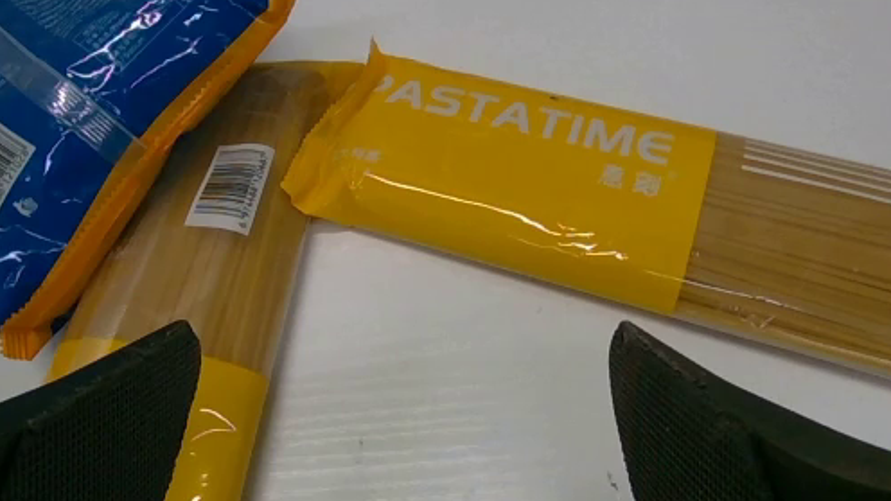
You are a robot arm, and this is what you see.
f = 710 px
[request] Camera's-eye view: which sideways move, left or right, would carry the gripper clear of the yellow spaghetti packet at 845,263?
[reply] left
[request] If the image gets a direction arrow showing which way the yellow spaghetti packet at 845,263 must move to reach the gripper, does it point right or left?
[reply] left
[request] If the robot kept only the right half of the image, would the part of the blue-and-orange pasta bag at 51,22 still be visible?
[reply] no
